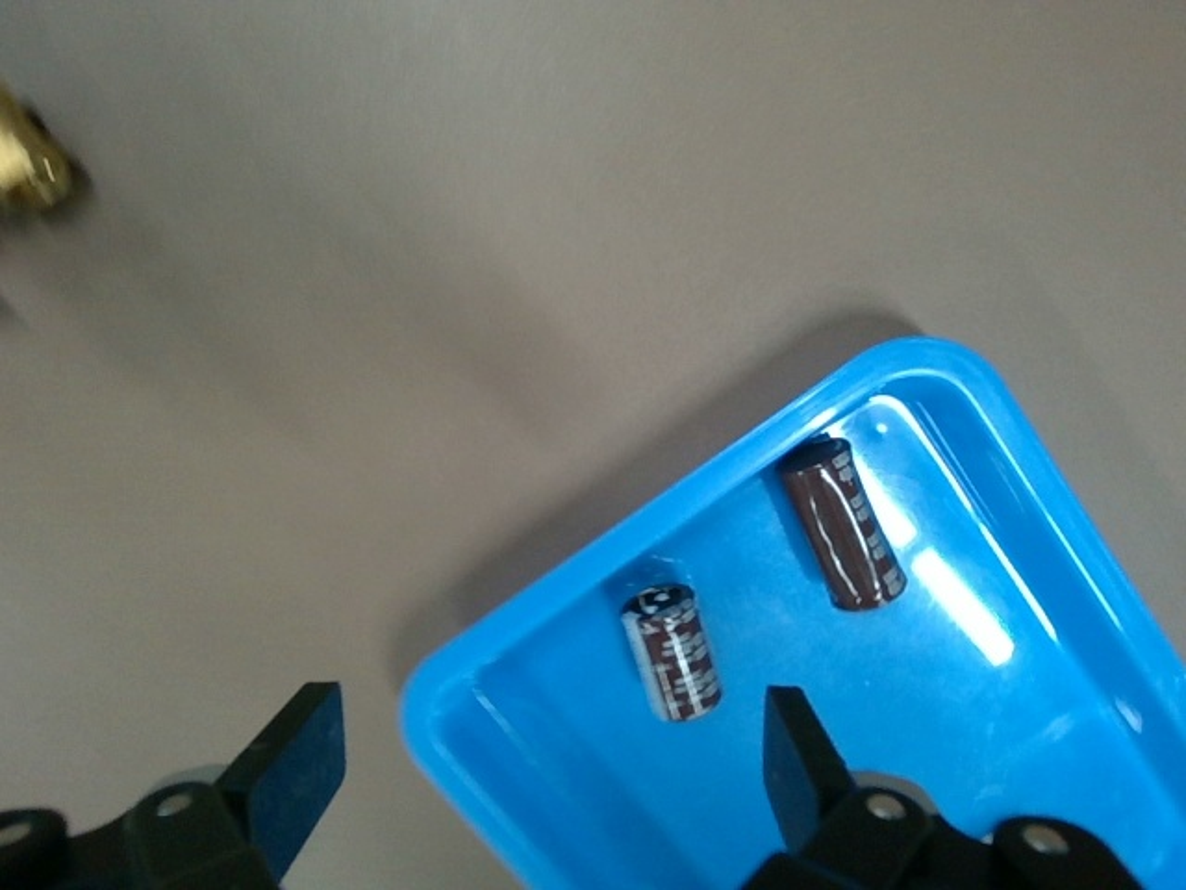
> open gripper how much for the electrolytic capacitor at pixel 660,620 in centimetres? Number only.
2.7
> I'm curious how long the electrolytic capacitor at pixel 660,620 is. Use centimetres. Number only.
5.1
> What is the direct line distance between the electrolytic capacitor at pixel 660,620 and the dark brown capacitor at pixel 818,473 in centimetres? Number only.
7.8
